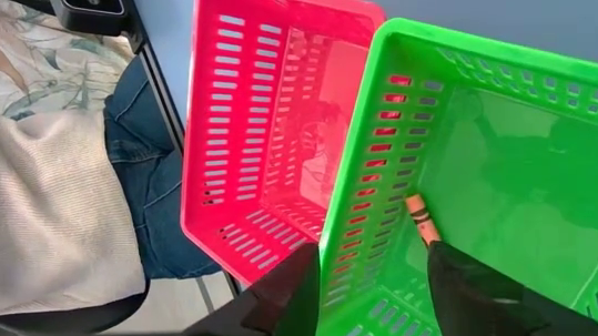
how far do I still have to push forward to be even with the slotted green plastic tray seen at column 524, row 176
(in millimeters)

55

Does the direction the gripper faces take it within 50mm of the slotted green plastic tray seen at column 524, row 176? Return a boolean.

False

